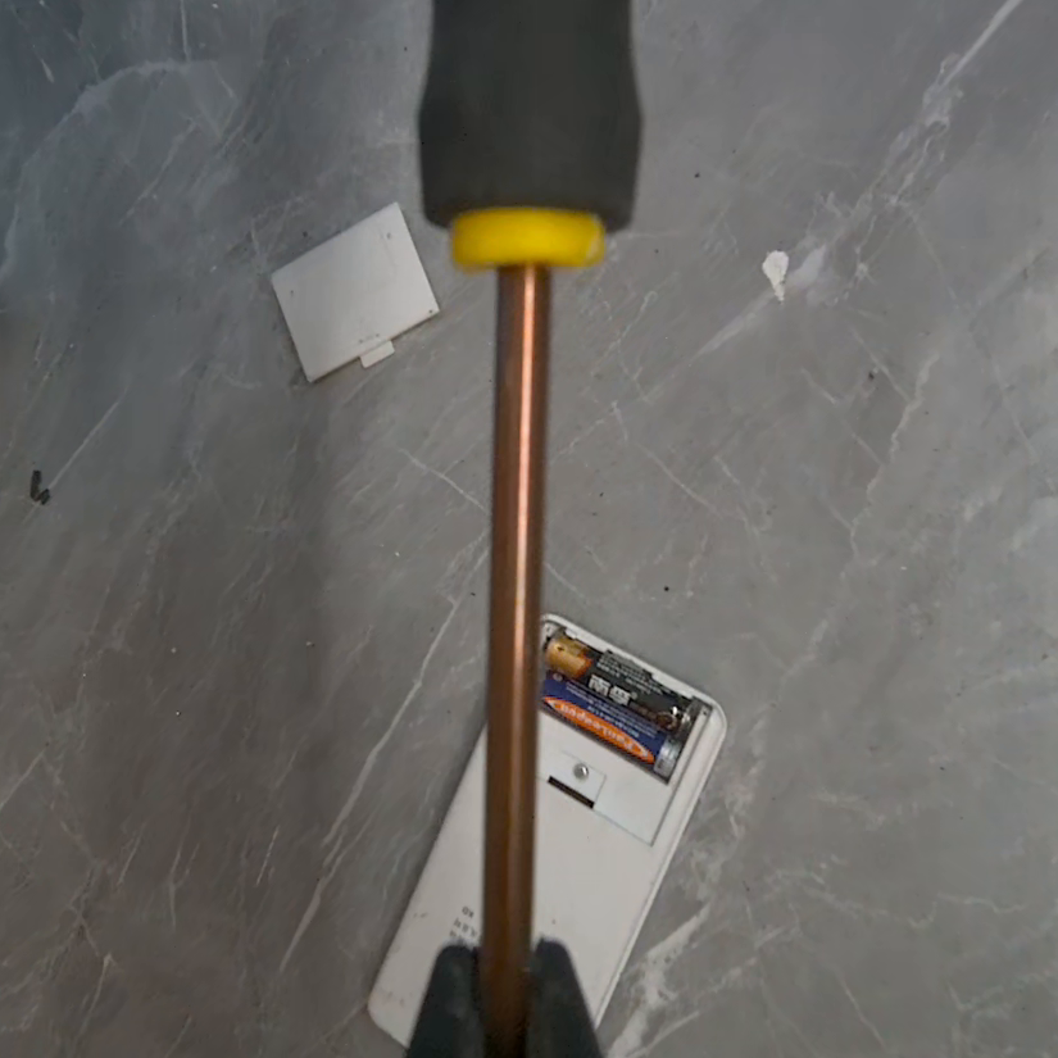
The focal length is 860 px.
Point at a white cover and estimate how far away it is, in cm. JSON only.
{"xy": [357, 293], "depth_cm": 28.3}
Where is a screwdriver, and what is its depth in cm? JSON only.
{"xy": [526, 13], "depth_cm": 6.6}
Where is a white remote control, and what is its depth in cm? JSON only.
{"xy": [571, 853], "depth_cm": 23.4}
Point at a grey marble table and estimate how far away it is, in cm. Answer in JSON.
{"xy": [968, 545], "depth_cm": 22.8}
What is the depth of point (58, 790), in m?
0.31
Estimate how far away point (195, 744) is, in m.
0.29
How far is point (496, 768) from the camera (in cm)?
8.0
